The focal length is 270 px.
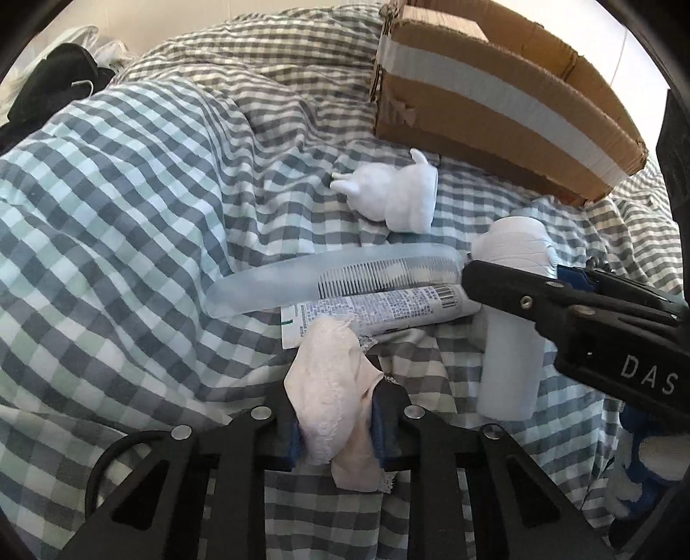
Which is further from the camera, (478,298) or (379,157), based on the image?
(379,157)

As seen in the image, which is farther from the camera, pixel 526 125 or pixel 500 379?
pixel 526 125

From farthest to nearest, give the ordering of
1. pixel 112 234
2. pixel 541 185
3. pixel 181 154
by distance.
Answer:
1. pixel 541 185
2. pixel 181 154
3. pixel 112 234

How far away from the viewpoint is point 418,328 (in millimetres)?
137

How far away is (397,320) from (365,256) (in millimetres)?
48

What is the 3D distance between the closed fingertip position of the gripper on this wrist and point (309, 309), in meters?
0.032

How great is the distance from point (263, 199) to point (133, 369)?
13.4 centimetres

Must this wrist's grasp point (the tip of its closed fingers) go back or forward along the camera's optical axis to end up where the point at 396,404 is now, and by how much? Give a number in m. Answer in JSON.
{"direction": "back", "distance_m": 0.045}

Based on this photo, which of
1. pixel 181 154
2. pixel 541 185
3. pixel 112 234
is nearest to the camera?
pixel 112 234

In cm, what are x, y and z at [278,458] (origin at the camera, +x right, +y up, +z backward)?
(-1.6, -4.6, -6.4)

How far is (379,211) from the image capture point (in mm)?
157

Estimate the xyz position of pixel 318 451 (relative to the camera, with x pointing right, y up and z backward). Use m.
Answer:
(-0.006, -0.055, -0.081)

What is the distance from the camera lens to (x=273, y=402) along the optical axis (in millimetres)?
86

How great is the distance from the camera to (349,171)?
0.191 metres

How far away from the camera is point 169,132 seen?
121 mm

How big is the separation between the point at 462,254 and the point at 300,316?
116mm

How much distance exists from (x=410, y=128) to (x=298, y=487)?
0.268 metres

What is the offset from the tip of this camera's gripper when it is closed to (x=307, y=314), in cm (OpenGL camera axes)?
(-1.5, 2.5, -0.7)

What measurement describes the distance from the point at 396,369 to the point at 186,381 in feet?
0.338

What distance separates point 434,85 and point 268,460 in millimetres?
234

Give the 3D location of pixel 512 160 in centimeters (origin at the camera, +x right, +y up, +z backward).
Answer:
(16.5, 12.6, -18.4)

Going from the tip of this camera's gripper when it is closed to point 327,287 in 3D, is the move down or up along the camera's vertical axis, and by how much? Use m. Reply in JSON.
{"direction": "up", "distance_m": 0.039}

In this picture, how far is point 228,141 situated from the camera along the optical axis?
7.29 inches

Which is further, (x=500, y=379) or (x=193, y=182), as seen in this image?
(x=193, y=182)

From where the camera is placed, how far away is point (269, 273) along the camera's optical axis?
0.148 metres

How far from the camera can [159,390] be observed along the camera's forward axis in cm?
8.0

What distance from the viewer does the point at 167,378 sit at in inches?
3.85
